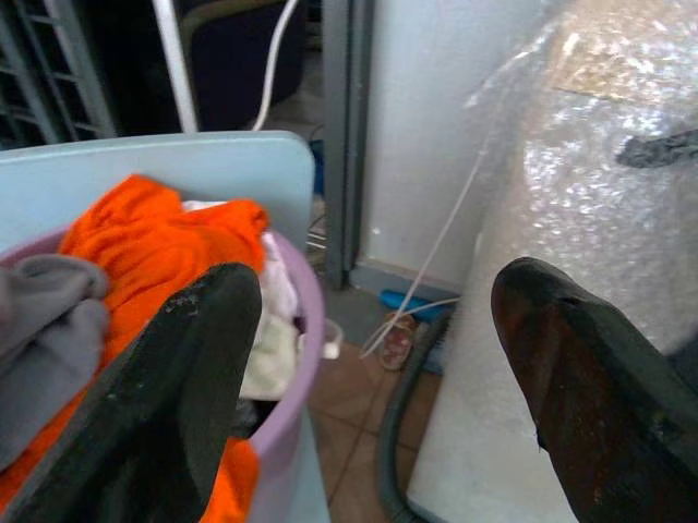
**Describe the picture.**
Two dark gripper fingers reach into a cluttered corner with a purple tub of orange, grey and white cloths on the left and a large plastic-wrapped object on the right.

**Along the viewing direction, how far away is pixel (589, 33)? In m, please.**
about 0.227m

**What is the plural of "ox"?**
Oxen

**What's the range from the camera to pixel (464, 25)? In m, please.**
about 0.749m

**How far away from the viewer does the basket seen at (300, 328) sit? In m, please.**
about 0.372m

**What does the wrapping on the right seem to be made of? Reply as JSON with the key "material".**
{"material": "plastic"}

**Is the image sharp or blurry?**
Somewhat blurry

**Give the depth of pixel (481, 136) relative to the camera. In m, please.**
about 0.300m

